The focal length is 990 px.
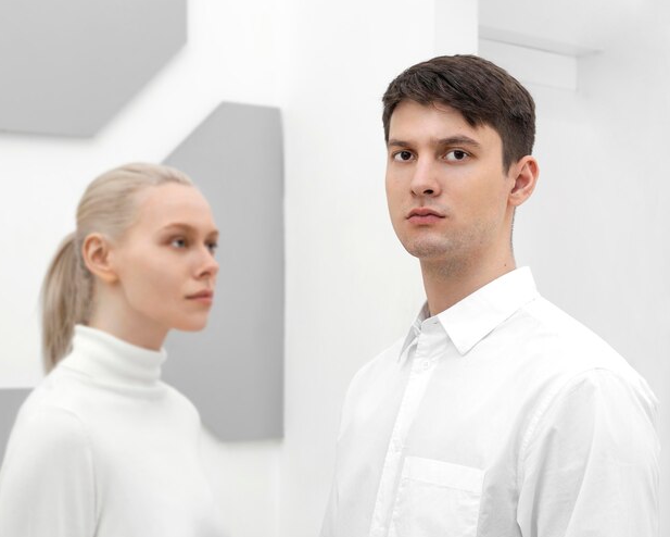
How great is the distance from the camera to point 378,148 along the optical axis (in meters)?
2.05

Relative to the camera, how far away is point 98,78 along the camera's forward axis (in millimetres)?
1978

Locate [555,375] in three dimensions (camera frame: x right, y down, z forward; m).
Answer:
(0.27, 0.13, 1.23)

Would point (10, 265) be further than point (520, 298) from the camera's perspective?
Yes

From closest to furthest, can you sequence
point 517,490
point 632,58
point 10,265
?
point 517,490, point 10,265, point 632,58

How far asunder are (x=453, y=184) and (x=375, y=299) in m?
0.78

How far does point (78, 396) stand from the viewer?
122cm

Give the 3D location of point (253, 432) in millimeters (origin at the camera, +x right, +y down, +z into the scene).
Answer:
(-181, 363, 2199)

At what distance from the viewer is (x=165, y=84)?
82.1 inches

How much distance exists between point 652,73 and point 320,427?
3.52 ft

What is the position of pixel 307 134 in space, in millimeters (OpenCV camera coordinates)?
(-61, -302, 2229)

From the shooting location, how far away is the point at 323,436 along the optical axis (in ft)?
7.15

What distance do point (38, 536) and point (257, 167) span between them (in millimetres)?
1202

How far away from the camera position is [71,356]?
124cm

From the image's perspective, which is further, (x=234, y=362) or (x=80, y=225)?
(x=234, y=362)

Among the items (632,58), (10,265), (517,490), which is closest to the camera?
(517,490)

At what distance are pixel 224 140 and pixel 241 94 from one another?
12 cm

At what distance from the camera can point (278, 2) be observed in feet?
7.42

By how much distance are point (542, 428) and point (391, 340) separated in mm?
853

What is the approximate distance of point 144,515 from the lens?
121cm

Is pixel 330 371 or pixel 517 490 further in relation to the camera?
pixel 330 371

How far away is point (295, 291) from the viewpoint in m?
2.26

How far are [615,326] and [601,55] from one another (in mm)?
631
